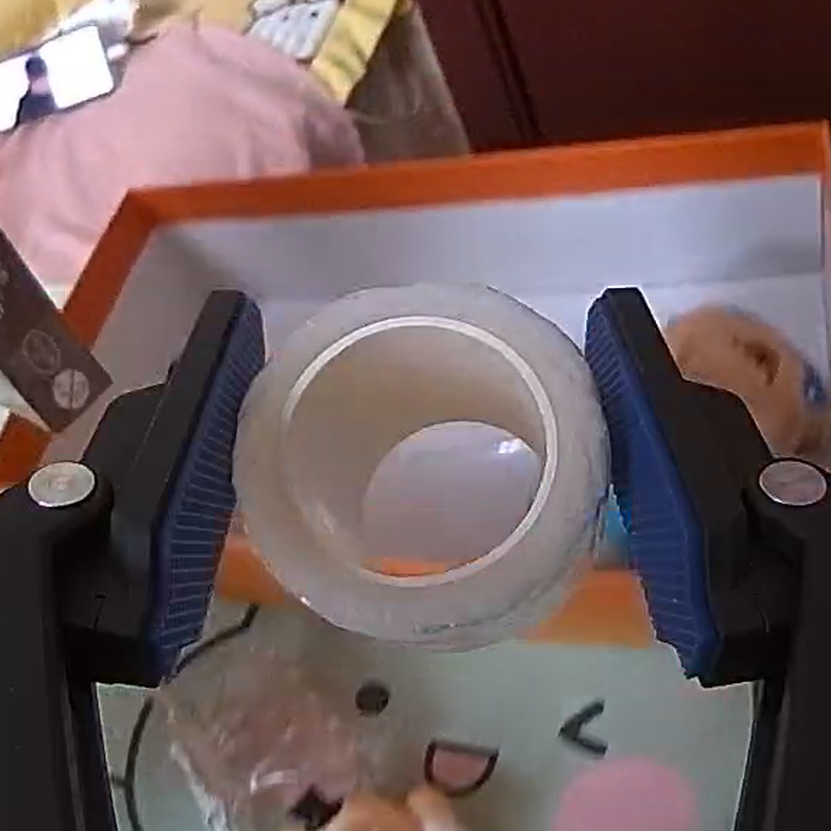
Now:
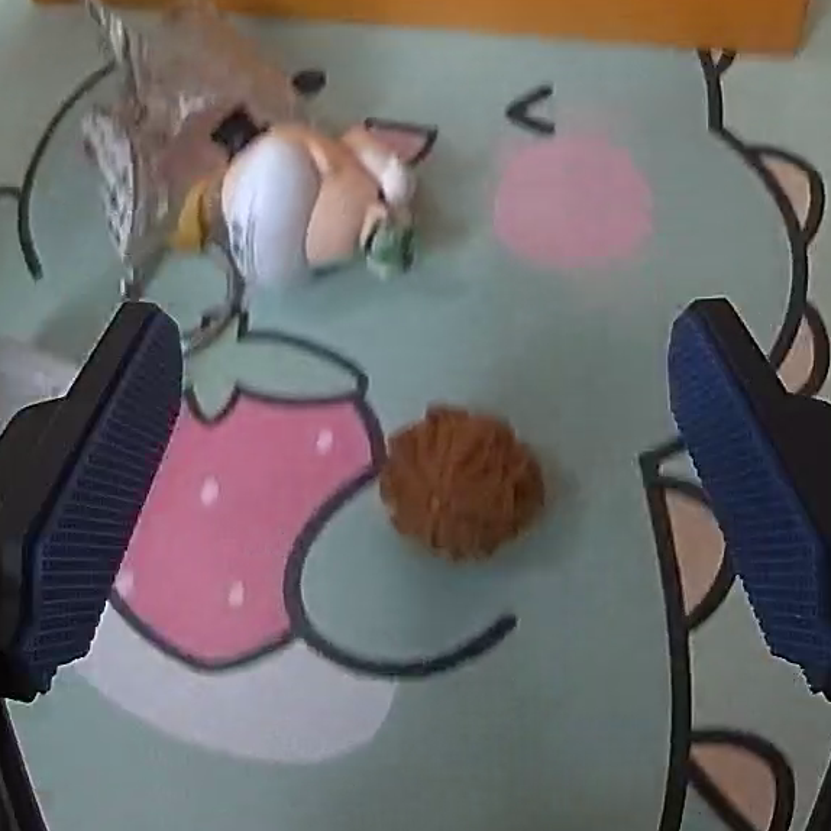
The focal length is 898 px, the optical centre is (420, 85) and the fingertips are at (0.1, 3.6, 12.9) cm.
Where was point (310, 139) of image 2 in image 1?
[377, 822]
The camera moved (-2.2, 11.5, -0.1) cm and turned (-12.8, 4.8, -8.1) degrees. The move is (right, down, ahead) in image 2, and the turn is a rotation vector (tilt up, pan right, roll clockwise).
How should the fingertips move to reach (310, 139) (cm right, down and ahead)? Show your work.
Match in image 1: (377, 822)
Lens distortion: too large to triangulate
Depth ≈ 18.1 cm
Right of the camera = (x - centre x) × depth / focal length = (310 - 420) × 18.1 / 898 = -2.2 cm
Down from the camera = (y - centre y) × depth / focal length = (139 - 85) × 18.1 / 898 = 1.1 cm
Offset = (right, down, depth) - fingertips = (-2.2, 1.1, 18.1) - (0.1, 3.6, 12.9) = (-2.3, -2.5, 5.2) cm
Between the fingers? no
